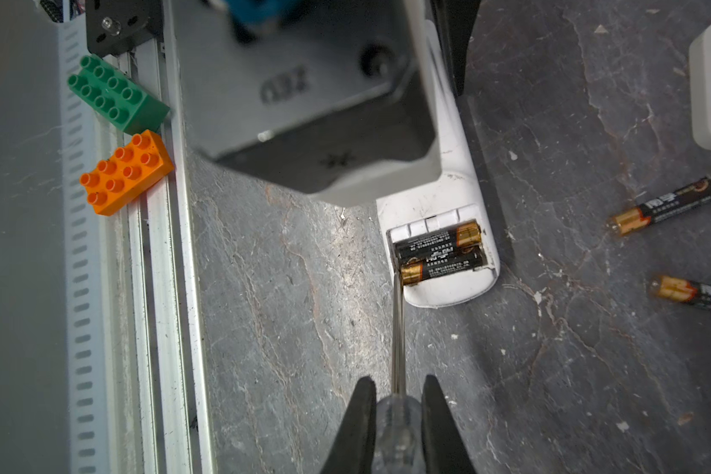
Give the depth of the green brick near [117, 95] relative to the camera. Answer: 0.213 m
Distance of the orange brick near [126, 172] from the lens? Answer: 0.211 m
Measure the green brick near [117, 95] to the orange brick near [126, 172], straight line. Answer: 0.055 m
need width of the green brick near [117, 95] Answer: 0.033 m
